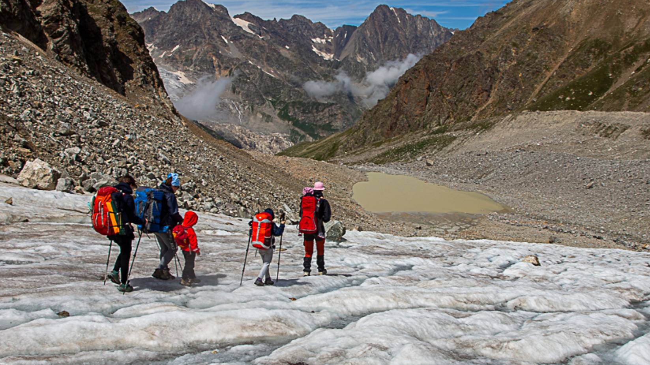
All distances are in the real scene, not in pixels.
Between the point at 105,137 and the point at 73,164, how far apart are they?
3.73 m

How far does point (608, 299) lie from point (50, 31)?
41.3 m

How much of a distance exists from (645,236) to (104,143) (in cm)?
3478

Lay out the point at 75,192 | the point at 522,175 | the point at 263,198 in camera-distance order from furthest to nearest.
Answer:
the point at 522,175
the point at 263,198
the point at 75,192

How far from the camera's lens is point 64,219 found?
16694mm

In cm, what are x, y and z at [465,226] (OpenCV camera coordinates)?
(1075, 341, 3939)

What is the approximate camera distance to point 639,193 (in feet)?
152

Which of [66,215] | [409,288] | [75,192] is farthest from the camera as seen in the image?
[75,192]

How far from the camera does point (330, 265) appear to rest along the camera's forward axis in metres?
15.7

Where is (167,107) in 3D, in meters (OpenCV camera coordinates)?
(-14.16, -6.69, 48.01)

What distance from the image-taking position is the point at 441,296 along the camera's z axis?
12.1 metres

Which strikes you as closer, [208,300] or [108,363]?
[108,363]

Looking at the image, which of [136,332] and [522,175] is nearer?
[136,332]

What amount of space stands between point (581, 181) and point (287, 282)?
5208 centimetres

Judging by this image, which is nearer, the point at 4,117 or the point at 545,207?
the point at 4,117

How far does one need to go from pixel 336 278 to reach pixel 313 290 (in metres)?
1.61

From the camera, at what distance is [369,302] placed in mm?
11153

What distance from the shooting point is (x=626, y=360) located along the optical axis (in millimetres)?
8639

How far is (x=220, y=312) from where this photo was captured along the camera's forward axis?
30.4ft

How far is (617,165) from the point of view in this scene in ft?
184

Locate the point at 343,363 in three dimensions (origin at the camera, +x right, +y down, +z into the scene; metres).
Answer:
(0.28, 2.73, 7.72)

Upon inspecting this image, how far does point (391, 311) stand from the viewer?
33.6 ft

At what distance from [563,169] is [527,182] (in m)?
4.37
